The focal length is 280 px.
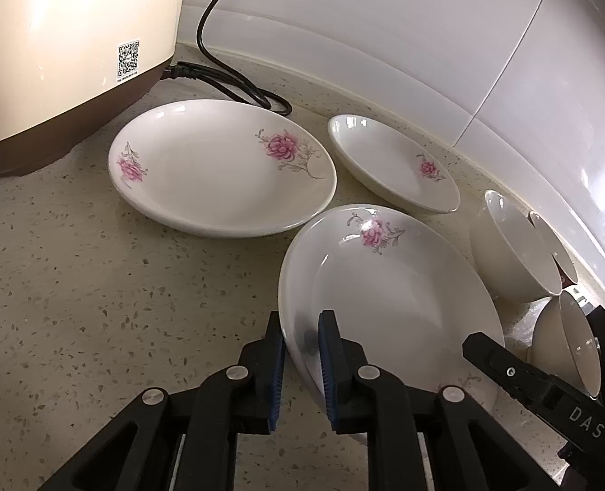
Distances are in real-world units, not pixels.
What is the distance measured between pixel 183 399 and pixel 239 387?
1.7 centimetres

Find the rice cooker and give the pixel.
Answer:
[56, 48]

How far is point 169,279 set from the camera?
0.126 m

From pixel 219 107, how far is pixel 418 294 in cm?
20.6

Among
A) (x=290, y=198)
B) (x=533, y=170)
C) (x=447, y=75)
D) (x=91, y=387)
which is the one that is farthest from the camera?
(x=533, y=170)

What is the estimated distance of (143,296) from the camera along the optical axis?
11.5cm

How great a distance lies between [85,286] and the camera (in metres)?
0.105

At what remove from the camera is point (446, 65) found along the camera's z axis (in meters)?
0.240

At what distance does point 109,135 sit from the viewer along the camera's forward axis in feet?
0.568

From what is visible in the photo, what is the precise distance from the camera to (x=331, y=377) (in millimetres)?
75

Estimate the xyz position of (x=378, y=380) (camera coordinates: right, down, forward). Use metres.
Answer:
(0.021, 0.037, 0.069)

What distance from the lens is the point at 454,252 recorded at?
17.0 centimetres

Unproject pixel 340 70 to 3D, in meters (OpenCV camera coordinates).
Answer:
(0.044, -0.204, 0.277)

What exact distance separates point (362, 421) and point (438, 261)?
0.444 feet

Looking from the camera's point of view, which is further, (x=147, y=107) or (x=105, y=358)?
(x=147, y=107)

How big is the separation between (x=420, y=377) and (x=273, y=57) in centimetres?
34.5

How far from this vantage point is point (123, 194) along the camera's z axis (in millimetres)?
119

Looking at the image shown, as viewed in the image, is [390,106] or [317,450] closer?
[317,450]
